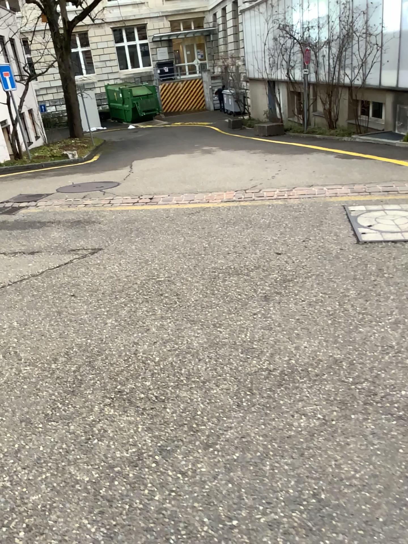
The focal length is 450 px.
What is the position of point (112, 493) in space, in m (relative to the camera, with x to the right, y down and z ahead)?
(-0.36, 0.89, 1.76)

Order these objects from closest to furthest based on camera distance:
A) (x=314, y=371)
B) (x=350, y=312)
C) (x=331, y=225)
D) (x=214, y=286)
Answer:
(x=314, y=371) < (x=350, y=312) < (x=214, y=286) < (x=331, y=225)

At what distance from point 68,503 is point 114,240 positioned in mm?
3039

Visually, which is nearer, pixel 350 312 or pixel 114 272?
pixel 350 312

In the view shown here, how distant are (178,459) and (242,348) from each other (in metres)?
0.86

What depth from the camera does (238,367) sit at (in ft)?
8.00

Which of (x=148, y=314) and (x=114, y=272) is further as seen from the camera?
(x=114, y=272)

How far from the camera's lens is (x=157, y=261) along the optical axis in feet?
12.8

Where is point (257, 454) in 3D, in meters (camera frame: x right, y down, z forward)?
(0.23, 0.79, 1.87)

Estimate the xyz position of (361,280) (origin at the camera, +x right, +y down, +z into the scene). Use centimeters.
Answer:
(115, 10, 326)

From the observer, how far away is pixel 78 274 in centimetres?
379

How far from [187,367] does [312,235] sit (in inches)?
87.0

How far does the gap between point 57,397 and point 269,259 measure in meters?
2.08

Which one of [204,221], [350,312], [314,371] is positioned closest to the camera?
[314,371]

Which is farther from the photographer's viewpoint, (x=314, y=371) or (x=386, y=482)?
(x=314, y=371)

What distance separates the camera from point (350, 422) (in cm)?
200

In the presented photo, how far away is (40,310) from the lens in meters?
3.23

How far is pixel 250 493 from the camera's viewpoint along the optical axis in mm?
1710

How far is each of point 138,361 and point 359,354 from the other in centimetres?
123

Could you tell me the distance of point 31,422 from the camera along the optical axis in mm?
2172

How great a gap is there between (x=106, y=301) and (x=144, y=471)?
161cm

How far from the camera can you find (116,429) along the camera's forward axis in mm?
2080

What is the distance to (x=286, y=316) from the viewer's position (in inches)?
114
